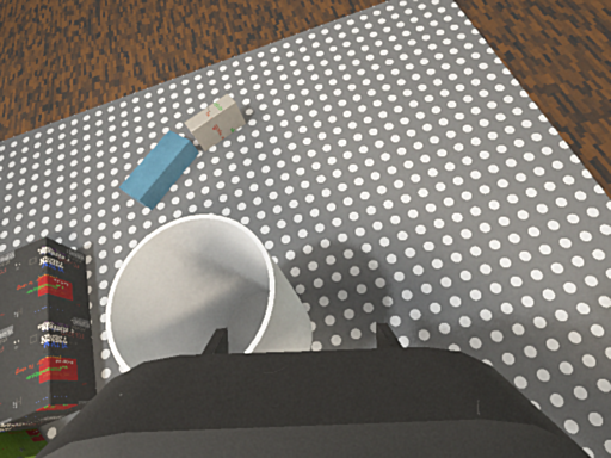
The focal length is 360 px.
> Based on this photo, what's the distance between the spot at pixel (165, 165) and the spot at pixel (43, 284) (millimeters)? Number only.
179
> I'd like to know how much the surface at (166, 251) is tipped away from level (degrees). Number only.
89
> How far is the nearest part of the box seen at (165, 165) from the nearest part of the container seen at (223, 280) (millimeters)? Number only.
171
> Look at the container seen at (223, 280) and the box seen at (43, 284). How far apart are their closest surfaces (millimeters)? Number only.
136
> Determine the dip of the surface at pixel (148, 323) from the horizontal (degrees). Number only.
89
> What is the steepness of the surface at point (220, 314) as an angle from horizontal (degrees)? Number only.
87
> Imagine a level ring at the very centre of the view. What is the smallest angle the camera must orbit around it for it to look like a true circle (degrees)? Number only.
26
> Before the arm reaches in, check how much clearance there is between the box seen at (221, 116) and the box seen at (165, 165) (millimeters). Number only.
7
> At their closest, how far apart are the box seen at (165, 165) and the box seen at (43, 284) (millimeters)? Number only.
88
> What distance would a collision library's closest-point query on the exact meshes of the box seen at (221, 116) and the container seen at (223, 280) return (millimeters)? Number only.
206
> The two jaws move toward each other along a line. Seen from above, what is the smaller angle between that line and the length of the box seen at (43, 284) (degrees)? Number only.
72
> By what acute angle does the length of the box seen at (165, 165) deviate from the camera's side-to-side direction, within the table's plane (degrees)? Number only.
57
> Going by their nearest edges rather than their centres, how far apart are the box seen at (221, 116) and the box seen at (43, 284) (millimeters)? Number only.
194
